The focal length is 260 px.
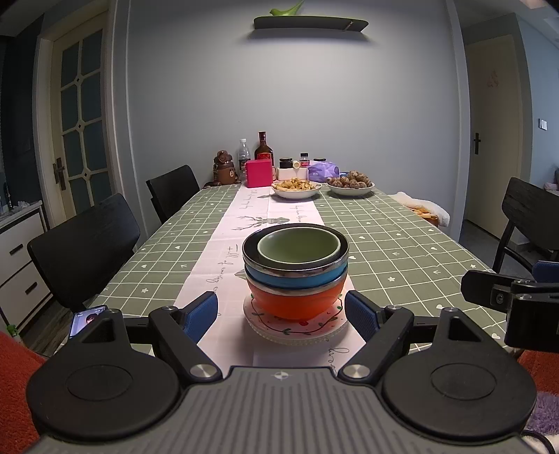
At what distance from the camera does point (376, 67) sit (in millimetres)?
1182

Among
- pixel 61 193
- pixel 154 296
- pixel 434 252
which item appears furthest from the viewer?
pixel 61 193

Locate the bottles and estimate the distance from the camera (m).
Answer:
[264, 150], 1.279 m

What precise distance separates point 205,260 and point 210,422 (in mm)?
510

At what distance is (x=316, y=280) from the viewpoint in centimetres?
26.7

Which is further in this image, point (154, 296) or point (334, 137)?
point (334, 137)

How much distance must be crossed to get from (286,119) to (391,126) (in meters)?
0.606

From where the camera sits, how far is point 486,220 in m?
2.210

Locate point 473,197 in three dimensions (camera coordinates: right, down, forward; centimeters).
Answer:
(224.5, -41.9, 239.2)

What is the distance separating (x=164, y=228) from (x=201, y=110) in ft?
2.711

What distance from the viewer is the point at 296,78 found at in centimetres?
120.4

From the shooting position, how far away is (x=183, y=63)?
1.132m

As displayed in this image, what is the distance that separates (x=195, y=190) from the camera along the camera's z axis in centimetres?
119.9

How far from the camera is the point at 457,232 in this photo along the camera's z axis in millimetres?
1577

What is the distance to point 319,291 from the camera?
274 mm

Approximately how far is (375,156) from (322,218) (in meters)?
0.855

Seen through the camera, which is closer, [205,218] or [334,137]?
[205,218]

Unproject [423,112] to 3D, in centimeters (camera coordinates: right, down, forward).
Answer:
(86.6, -73.2, 128.0)
